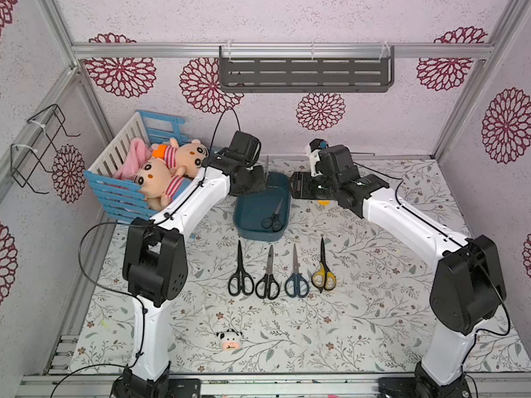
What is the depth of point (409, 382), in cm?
76.9
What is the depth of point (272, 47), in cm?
94.0
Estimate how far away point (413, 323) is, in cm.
86.5
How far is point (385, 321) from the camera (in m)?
0.868
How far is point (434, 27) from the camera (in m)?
0.941
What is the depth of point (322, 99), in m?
1.132
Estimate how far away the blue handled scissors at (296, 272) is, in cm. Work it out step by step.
Edge pixels: (296, 249), (296, 296)
Physical span ~ 13.7 cm
Span in the image = 296 - 249 = 47 px
Focal length ~ 340 px
Depth = focal length * physical span / span in the image = 340 * 13.7 / 47 = 99.1 cm
